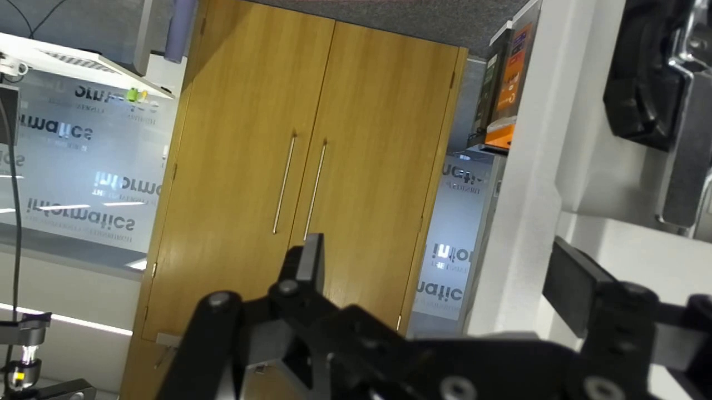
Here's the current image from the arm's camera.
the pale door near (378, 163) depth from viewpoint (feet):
8.3
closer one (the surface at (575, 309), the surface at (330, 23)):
surface at (575, 309)
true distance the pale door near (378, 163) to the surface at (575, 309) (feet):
7.9
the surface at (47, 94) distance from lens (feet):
9.2
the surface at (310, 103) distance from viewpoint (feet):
8.3
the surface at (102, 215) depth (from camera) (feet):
9.2
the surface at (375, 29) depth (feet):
8.3
